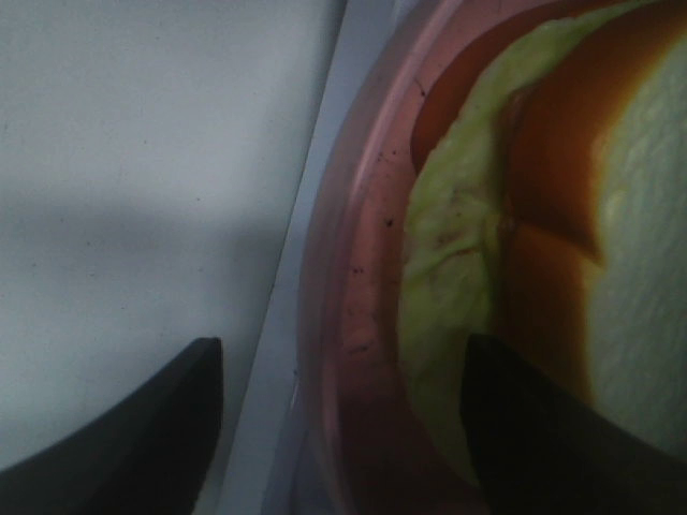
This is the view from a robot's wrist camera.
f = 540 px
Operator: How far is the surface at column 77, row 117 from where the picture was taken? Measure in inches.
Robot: 6.1
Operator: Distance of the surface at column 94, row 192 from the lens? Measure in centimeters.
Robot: 16.1
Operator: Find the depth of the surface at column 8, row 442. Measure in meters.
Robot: 0.163
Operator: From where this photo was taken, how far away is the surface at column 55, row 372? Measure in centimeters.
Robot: 16.6
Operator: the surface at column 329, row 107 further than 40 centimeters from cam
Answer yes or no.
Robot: No.
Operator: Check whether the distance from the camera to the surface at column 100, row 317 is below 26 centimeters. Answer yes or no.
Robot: Yes.
